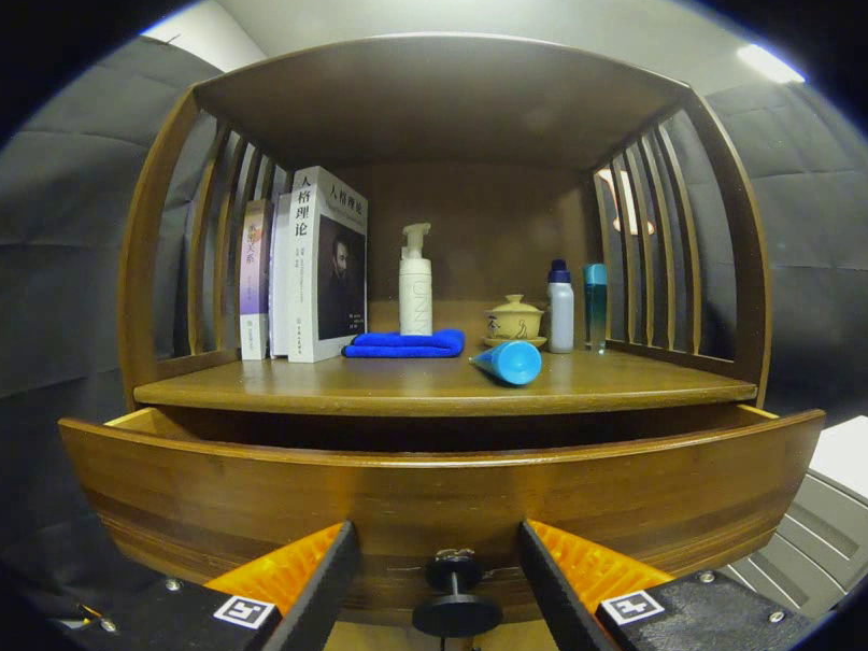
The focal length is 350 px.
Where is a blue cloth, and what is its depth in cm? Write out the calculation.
Location: (373, 345)
Edge pixels: (344, 347), (463, 342)
Apparent size = √((463 − 344)² + (347 − 342)²) = 119 px
True size ≈ 14.1 cm
Distance = focal length × true size / apparent size = 350 × 14.1 / 119 = 41.5 cm
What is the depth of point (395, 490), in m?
0.135
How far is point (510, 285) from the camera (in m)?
0.541
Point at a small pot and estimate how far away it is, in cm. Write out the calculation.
Location: (512, 319)
Edge pixels: (487, 316), (540, 316)
Apparent size = 540 − 487 = 53 px
True size ≈ 6.8 cm
Distance = focal length × true size / apparent size = 350 × 6.8 / 53 = 44.9 cm
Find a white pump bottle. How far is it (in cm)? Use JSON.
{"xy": [416, 270], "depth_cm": 43.6}
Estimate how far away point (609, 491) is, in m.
0.136
